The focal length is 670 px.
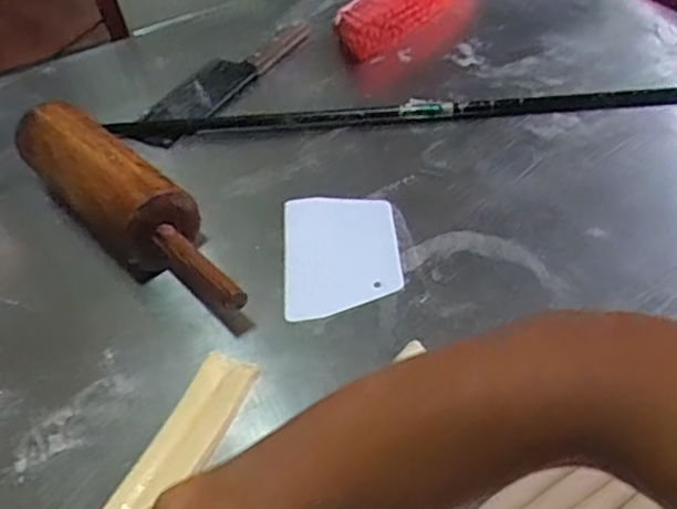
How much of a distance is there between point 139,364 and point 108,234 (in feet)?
0.411

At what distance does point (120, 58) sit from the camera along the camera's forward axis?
3.025ft

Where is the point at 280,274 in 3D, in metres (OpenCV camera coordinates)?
(-0.053, 0.019, 0.607)

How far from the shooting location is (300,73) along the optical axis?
85.6 cm

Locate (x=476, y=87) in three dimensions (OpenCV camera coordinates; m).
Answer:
(0.158, -0.191, 0.763)

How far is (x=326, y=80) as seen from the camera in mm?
853

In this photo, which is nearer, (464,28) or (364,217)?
(364,217)

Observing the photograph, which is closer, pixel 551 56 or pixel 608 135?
pixel 608 135

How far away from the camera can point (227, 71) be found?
2.797 feet

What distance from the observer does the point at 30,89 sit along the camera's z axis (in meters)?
0.928

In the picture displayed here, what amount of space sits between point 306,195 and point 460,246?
0.573 ft

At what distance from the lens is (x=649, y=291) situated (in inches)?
22.09

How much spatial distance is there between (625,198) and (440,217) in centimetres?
17.7

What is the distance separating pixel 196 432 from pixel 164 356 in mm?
92

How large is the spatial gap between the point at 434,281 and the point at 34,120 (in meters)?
0.441

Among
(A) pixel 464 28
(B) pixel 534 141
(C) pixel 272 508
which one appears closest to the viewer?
(C) pixel 272 508

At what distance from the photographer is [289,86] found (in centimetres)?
83.7

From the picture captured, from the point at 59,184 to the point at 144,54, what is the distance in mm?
332

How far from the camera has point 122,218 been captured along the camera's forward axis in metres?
0.581

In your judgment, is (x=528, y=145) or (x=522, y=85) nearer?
(x=528, y=145)

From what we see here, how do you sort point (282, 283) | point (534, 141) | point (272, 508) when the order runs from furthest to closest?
point (534, 141) > point (282, 283) > point (272, 508)

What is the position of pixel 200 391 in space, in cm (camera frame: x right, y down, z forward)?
(-10.8, 10.7, 52.2)

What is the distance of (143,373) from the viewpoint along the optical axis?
0.549 meters
